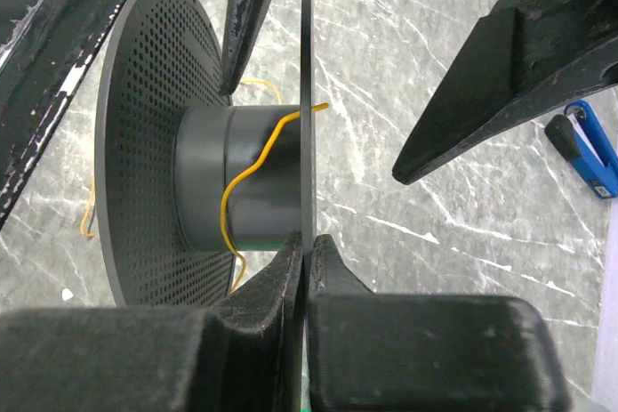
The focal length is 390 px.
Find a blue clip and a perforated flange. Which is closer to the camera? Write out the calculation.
Blue clip: pixel (573, 131), depth ≈ 54.3 cm
Perforated flange: pixel (162, 68), depth ≈ 17.2 cm
Depths: 17.2 < 54.3
Answer: perforated flange
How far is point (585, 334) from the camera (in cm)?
52.2
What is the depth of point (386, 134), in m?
0.482
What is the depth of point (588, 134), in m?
0.556
